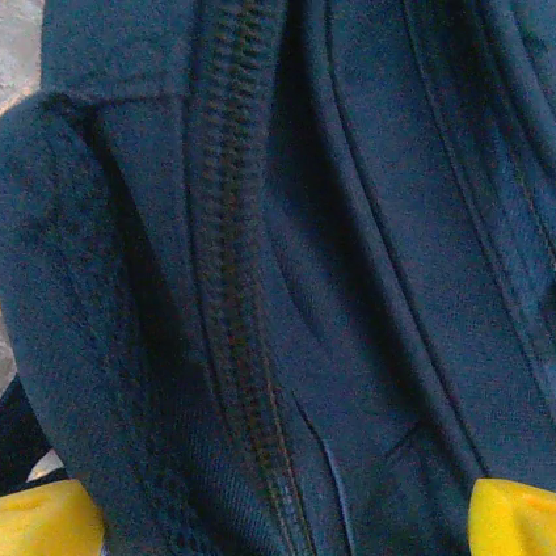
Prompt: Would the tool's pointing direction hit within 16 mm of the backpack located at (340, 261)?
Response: no

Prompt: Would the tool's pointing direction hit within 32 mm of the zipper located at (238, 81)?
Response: no

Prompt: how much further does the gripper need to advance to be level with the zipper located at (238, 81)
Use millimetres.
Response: about 28 mm

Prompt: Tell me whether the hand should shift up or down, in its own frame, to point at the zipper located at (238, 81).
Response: up

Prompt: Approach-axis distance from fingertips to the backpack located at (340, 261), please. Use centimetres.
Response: about 7 cm

